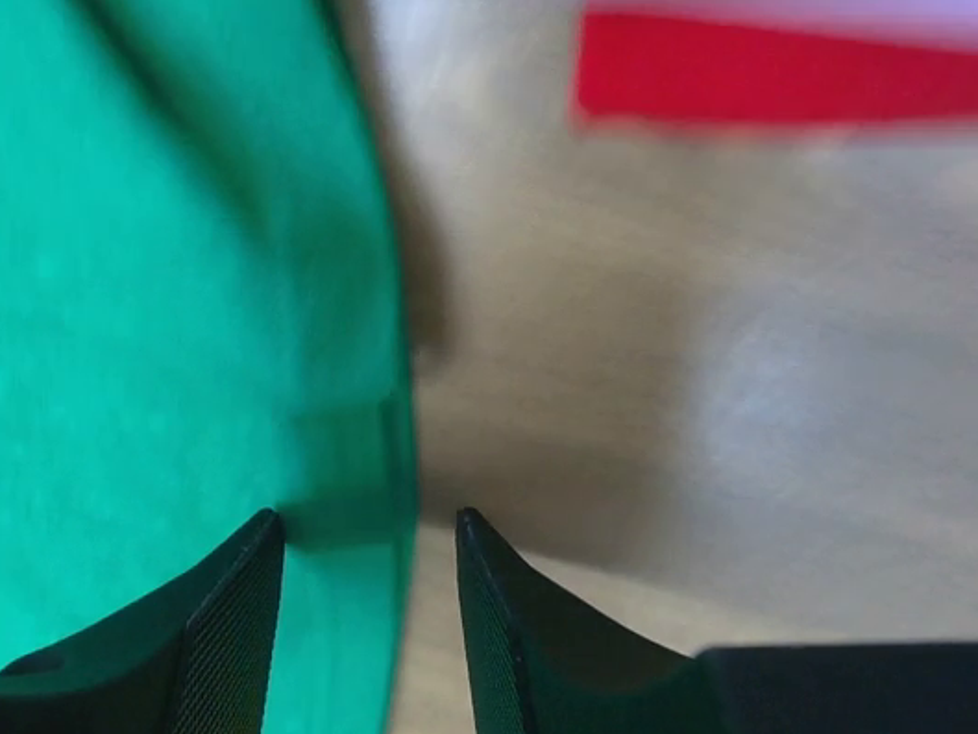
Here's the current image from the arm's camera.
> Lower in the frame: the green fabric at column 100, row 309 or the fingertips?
the fingertips
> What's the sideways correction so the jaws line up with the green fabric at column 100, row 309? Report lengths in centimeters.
5.7 cm left
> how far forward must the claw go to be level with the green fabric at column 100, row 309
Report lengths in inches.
1.5 in
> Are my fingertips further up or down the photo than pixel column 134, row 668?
up
